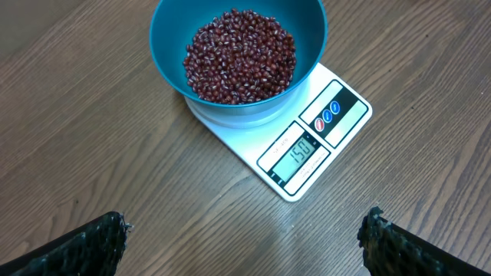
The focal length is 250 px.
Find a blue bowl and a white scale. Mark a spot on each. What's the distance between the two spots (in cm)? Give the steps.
Blue bowl: pixel (179, 15), depth ~ 27.1 cm
White scale: pixel (288, 146), depth ~ 28.0 cm
Gap across the image ~ 18.7 cm
Depth gap = 28.0 - 27.1 = 0.9 cm
Straight-line distance = sqrt(gap across the image**2 + depth gap**2) = sqrt(18.7**2 + 0.9**2) = 18.7 cm
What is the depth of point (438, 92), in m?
0.31
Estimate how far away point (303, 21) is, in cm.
26.6
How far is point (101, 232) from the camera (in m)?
0.08
